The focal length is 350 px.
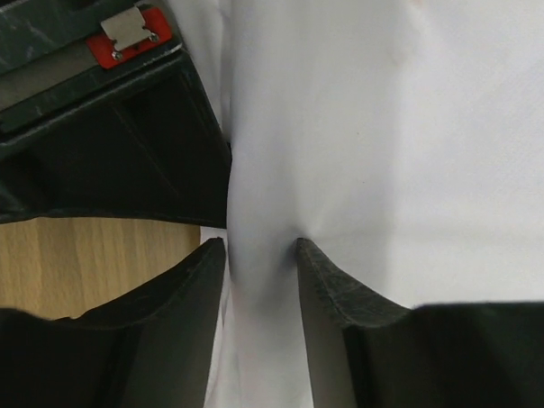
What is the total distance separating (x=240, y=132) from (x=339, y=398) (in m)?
0.10

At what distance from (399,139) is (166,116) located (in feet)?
0.34

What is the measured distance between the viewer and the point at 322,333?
0.245 feet

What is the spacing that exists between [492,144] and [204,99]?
13.4cm

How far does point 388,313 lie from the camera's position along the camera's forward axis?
0.231 ft

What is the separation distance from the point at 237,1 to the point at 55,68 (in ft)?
0.26

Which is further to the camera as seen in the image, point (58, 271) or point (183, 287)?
point (58, 271)

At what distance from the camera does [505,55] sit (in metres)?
0.15

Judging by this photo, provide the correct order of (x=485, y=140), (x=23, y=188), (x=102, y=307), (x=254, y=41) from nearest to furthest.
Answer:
(x=102, y=307) < (x=23, y=188) < (x=254, y=41) < (x=485, y=140)

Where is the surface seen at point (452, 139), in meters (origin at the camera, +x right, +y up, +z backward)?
(0.084, 0.030, -0.162)

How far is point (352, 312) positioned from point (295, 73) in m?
0.10

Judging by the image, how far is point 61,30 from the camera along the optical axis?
81 millimetres

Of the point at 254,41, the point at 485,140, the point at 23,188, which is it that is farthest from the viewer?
the point at 485,140

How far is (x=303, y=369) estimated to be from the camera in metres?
0.17

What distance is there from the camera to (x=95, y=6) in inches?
3.22

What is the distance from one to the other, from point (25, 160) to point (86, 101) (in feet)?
0.09

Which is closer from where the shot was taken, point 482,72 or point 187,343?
point 187,343

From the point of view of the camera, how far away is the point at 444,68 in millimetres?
154

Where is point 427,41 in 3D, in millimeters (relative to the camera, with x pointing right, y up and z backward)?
(67, 70, -151)

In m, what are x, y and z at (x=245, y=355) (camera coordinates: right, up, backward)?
(-0.013, -0.073, -0.169)

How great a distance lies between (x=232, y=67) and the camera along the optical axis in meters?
0.15

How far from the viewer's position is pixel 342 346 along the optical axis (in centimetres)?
5.3

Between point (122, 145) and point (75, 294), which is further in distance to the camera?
point (75, 294)
